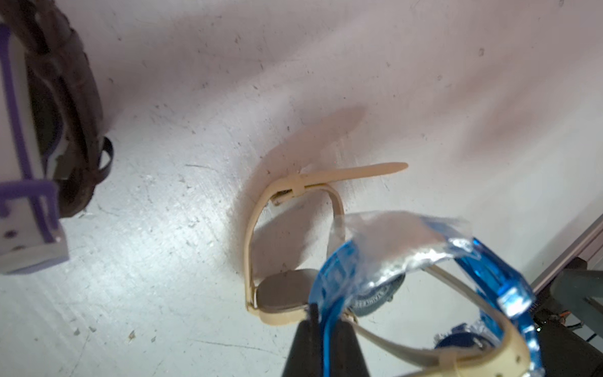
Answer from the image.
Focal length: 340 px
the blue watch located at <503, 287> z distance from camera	10 cm
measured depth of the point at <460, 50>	18 cm
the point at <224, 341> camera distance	18 cm
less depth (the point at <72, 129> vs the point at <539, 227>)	the point at <72, 129>
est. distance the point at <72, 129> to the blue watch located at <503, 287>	13 cm
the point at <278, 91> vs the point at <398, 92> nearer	the point at <278, 91>
